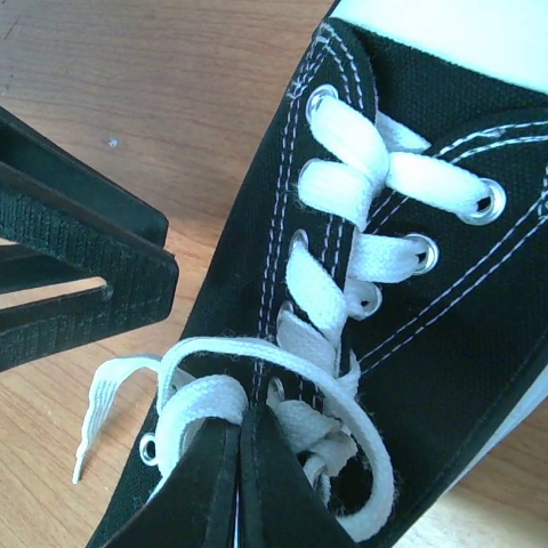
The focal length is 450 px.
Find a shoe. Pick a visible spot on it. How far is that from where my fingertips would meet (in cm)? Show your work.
Where the fingertips would meet: at (243, 431), depth ≈ 9.5 cm
Shoe: at (402, 291), depth ≈ 9.9 cm
Ahead = object depth − fingertip depth = 9.9 − 9.5 = 0.4 cm
Right of the fingertips ≈ 3.5 cm
Down from the fingertips ≈ -3.0 cm
Straight-line distance = √(ahead² + right² + down²) = √(0.4² + 3.5² + (-3.0)²) = 4.6 cm
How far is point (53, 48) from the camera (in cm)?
21.7
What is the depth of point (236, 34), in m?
0.16
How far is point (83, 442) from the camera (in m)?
0.18
